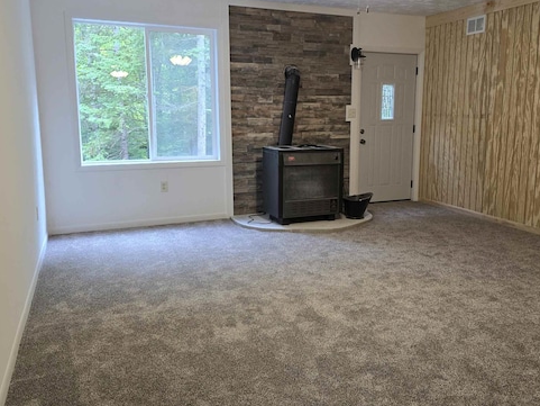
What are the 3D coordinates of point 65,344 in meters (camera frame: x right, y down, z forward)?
(-1.06, 0.74, 2.51)

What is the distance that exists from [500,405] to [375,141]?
4346 mm

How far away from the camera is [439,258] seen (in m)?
3.74

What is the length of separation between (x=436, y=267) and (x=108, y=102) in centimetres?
353

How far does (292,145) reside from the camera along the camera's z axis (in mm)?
5266

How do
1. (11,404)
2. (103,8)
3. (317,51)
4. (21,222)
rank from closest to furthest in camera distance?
(11,404) → (21,222) → (103,8) → (317,51)

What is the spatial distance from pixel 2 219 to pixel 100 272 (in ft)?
4.37

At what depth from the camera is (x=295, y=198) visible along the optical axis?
15.7ft

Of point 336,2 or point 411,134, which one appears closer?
point 336,2

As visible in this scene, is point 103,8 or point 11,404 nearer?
point 11,404

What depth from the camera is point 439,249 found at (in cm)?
398

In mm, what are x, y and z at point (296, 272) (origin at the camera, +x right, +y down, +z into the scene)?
(210, 526, 3484)

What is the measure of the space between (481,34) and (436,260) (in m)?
2.88

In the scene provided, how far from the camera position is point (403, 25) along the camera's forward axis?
564 cm

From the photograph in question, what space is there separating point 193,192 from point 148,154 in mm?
630

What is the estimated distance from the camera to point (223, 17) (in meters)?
4.86

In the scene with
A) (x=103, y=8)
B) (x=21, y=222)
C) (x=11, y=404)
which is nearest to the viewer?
(x=11, y=404)

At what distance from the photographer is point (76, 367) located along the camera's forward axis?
2297mm

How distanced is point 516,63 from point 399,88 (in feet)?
5.26

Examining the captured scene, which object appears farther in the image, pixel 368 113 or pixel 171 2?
pixel 368 113

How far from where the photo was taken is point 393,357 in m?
2.28

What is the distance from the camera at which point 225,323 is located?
2.69 metres

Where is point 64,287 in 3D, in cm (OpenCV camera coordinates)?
(-141, 58, 330)
